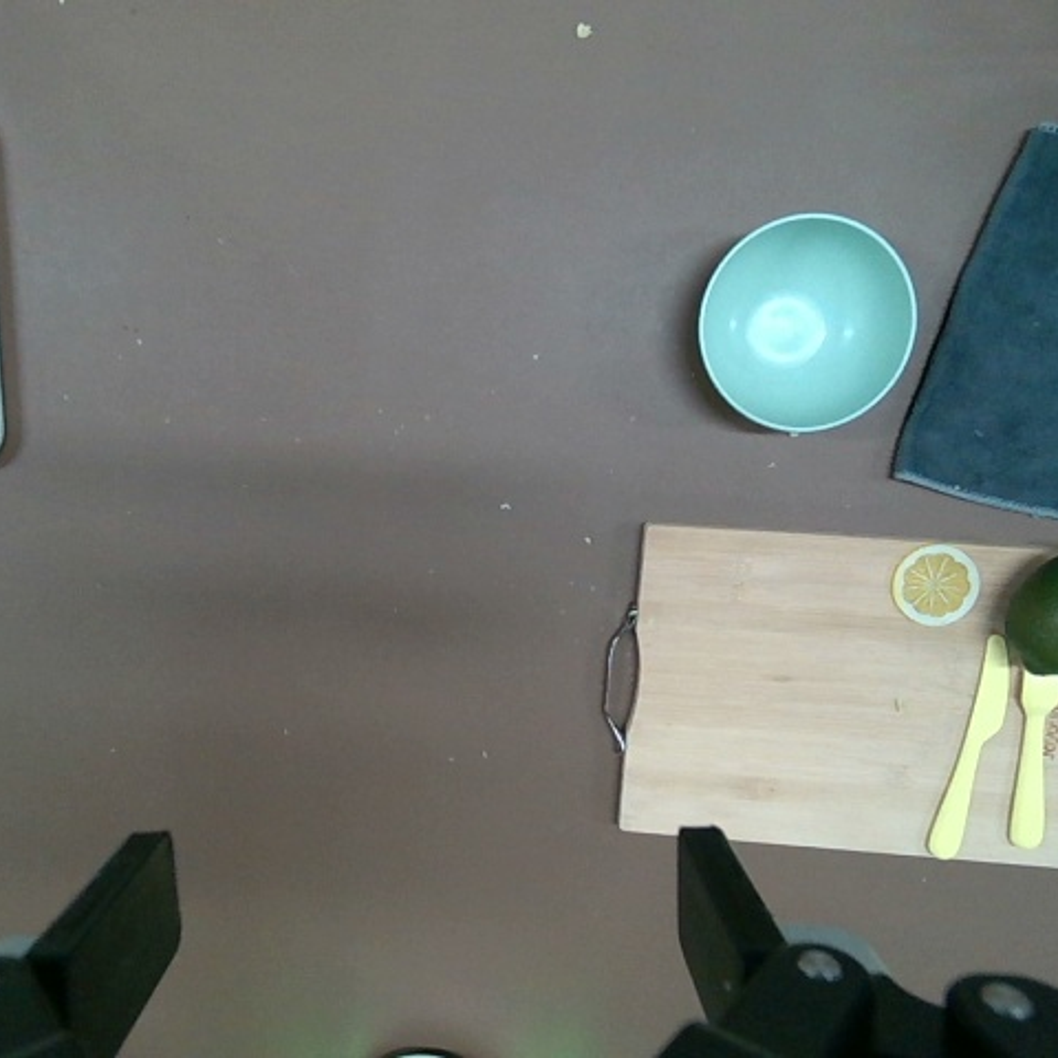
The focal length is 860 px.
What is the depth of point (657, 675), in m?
0.619
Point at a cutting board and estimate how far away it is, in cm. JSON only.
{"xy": [801, 715], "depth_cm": 61.5}
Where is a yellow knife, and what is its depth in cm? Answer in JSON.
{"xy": [992, 695], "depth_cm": 59.9}
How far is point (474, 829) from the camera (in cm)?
66.6
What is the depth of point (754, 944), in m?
0.113
